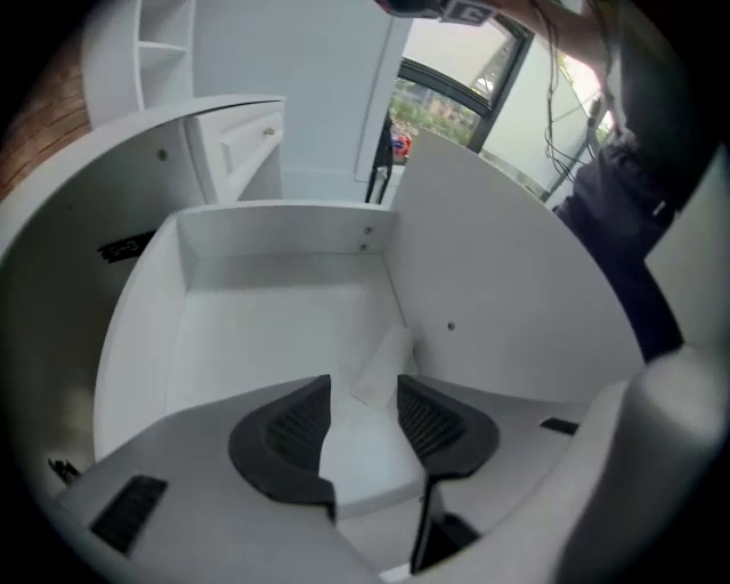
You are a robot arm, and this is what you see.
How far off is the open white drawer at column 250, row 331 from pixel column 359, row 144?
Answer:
1.068 m
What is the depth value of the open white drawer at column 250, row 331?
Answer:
0.163 m
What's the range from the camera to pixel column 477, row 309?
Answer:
0.118 m
